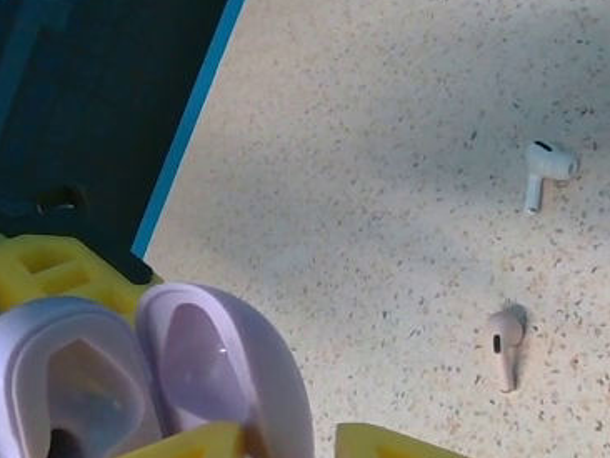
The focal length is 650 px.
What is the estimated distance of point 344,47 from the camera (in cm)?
47.5

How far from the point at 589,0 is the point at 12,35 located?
0.55 meters

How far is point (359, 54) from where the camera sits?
45.6 cm

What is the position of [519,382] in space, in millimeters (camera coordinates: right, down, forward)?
(89, 64, 276)

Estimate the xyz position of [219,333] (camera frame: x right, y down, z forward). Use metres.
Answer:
(-0.012, 0.014, 0.089)

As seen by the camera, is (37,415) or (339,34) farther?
(339,34)

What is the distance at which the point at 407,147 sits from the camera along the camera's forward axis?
382mm

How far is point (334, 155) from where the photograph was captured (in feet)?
1.45

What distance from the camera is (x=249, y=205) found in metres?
0.52

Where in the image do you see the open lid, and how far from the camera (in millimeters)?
(227,388), 91 millimeters

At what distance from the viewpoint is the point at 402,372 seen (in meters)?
0.33

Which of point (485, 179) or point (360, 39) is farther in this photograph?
point (360, 39)

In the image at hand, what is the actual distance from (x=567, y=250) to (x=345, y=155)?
18.4 cm

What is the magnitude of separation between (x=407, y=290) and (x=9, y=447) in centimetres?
27.8

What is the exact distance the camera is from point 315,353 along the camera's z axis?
39.4 centimetres

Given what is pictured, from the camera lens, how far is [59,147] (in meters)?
0.69

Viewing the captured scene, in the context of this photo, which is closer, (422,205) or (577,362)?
(577,362)

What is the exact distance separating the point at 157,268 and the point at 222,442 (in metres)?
0.57
